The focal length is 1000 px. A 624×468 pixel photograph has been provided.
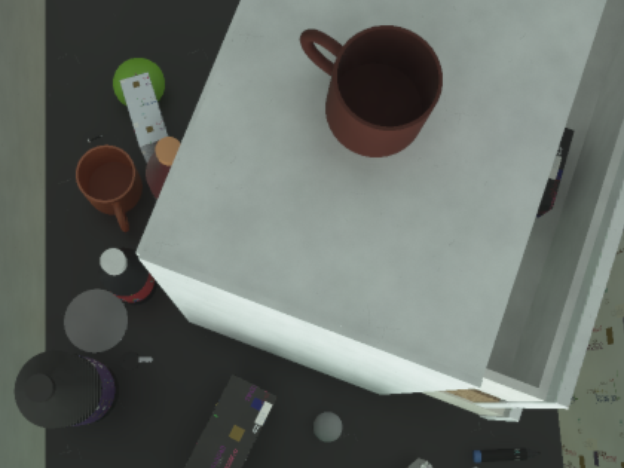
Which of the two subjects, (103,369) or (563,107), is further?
(103,369)

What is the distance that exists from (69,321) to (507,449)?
629 millimetres

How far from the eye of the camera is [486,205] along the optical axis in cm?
80.5

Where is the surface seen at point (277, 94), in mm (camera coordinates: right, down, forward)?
(-28, -114, 811)

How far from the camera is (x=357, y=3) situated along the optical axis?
828 mm

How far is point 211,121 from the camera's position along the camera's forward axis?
0.804 metres

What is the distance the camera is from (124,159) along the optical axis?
4.584 feet

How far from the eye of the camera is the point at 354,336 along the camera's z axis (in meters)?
0.781

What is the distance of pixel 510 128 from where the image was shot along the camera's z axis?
0.817m

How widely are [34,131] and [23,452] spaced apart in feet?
2.046

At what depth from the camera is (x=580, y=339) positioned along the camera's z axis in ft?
2.625

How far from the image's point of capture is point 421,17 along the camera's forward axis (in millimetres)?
829

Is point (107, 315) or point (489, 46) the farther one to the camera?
point (107, 315)

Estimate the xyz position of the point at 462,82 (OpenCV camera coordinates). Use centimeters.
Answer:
(12.4, -12.5, 82.1)

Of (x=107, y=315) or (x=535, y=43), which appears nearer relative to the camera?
(x=535, y=43)

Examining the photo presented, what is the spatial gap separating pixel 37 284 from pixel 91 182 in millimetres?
608

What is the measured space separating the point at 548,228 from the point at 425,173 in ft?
0.691
